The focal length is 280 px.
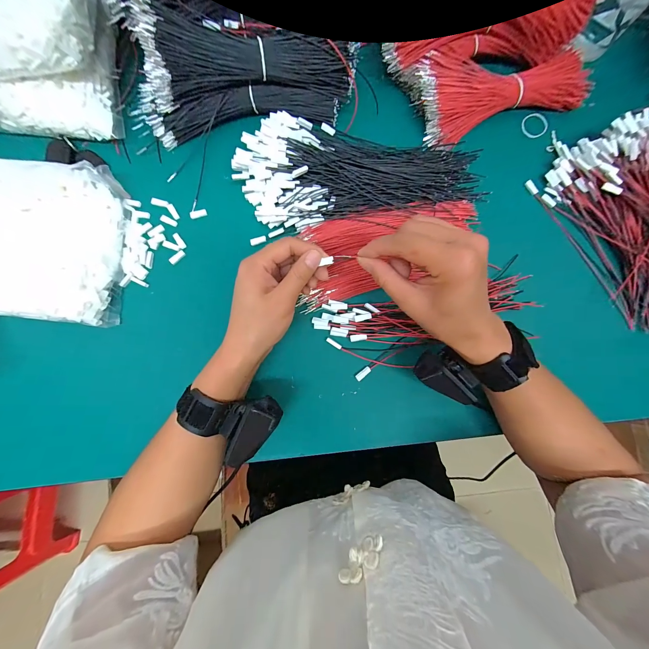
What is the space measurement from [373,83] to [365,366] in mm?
358

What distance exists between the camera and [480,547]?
20.6 cm

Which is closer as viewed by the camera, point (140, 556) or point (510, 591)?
point (510, 591)

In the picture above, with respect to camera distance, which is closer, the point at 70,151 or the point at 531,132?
the point at 70,151

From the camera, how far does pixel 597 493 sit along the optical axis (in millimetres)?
233

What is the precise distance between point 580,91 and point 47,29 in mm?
605

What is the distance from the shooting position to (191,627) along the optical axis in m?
0.181

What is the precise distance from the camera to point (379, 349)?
325mm

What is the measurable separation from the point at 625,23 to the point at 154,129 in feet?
1.974

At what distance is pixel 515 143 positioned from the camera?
39.4 cm

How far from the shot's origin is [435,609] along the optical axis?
0.166 meters

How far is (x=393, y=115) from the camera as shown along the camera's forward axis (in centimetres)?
36.4

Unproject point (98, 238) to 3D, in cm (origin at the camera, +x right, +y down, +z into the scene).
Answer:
(-25.7, -9.8, 31.3)

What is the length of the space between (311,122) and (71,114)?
0.284 metres

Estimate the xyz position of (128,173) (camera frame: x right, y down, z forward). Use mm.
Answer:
(-247, -190, 347)

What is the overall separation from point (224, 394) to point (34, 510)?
1.095 m

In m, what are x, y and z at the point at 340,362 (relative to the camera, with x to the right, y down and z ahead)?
(0.019, 0.044, 0.324)

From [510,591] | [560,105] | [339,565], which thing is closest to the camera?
[510,591]

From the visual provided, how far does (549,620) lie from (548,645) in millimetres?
13

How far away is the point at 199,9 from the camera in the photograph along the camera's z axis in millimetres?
295

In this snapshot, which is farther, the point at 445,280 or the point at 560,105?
the point at 560,105

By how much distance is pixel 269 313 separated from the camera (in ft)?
0.792

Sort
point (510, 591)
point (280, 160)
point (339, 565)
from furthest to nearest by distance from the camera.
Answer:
point (280, 160), point (339, 565), point (510, 591)
